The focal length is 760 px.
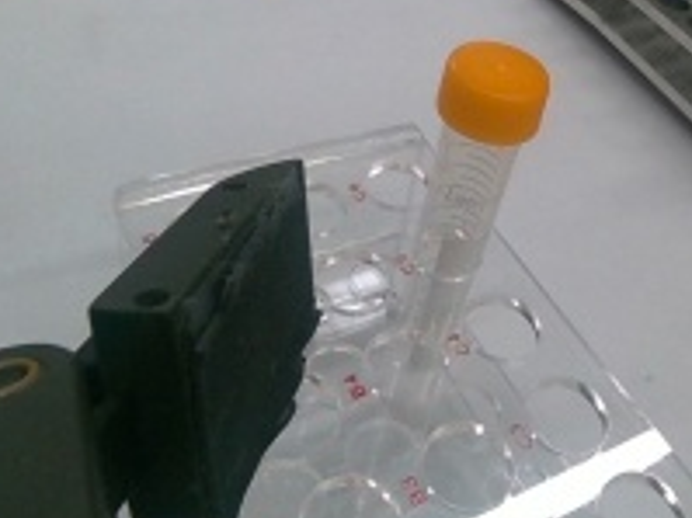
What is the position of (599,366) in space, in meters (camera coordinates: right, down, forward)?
(0.055, 0.024, 0.159)

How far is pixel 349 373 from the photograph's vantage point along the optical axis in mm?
154

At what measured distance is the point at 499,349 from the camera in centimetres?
16.0

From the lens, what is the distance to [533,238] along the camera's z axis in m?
0.283

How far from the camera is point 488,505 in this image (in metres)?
0.138

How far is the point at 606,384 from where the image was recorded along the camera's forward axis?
156 mm

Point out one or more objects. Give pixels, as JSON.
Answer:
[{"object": "clear rack", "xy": [457, 478]}]

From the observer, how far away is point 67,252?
26.0 cm

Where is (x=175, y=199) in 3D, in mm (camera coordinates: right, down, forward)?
(-36, -13, 177)

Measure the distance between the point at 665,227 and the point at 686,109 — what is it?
0.074 meters

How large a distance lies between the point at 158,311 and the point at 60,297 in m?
0.193

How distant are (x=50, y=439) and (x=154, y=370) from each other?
11mm

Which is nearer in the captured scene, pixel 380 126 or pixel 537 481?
pixel 537 481

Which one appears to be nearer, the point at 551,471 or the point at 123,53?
the point at 551,471

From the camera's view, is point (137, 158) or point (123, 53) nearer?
point (137, 158)

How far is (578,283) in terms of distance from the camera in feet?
0.886

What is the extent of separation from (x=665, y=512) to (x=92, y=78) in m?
0.270

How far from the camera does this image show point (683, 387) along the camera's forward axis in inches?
9.55
